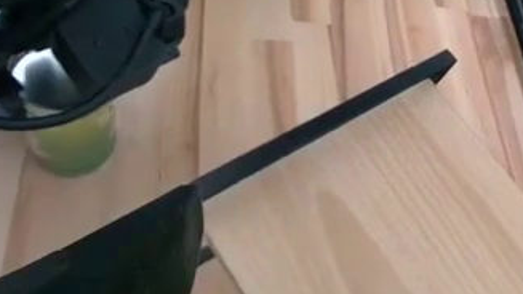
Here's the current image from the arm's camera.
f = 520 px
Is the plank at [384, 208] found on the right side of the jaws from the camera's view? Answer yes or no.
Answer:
Yes
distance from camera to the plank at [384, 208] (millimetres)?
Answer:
325 millimeters
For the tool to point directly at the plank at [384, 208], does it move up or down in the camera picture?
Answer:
Down
